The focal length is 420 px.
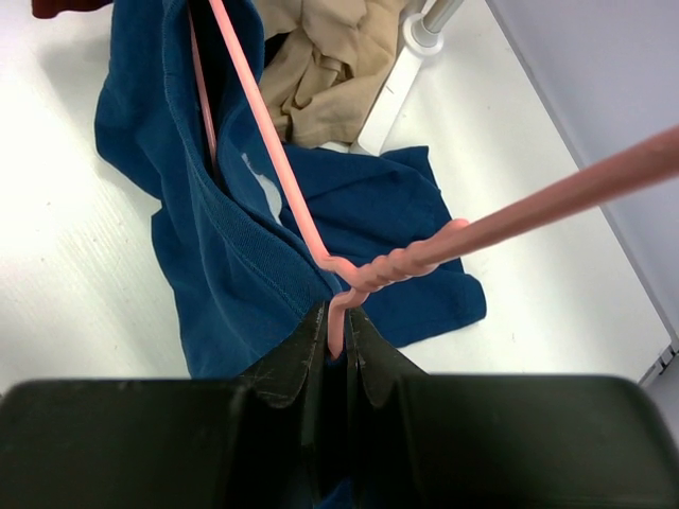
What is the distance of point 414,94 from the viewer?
51.2cm

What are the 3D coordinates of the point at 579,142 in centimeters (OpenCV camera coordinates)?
(35.3, -15.9, 59.8)

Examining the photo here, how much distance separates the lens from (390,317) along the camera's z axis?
1.490 ft

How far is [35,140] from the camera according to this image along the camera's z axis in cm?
36.7

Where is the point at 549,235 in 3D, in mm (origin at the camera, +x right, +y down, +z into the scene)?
(287, -23, 559)

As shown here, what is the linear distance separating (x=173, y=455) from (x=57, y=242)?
40.6 cm

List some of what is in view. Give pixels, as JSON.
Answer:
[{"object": "t-shirt", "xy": [212, 255]}, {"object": "hanger", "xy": [278, 161]}]

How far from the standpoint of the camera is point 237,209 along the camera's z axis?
0.169 m

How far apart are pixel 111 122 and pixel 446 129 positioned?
14.69 inches

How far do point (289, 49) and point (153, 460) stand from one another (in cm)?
43.4

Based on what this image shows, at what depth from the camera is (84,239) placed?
1.218ft

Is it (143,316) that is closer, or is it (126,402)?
(126,402)

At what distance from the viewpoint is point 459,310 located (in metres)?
0.477

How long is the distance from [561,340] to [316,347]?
0.543m

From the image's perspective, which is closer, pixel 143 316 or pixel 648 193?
pixel 143 316

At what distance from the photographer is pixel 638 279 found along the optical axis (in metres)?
0.610

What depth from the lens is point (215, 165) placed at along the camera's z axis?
7.05 inches

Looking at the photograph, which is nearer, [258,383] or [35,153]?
[258,383]
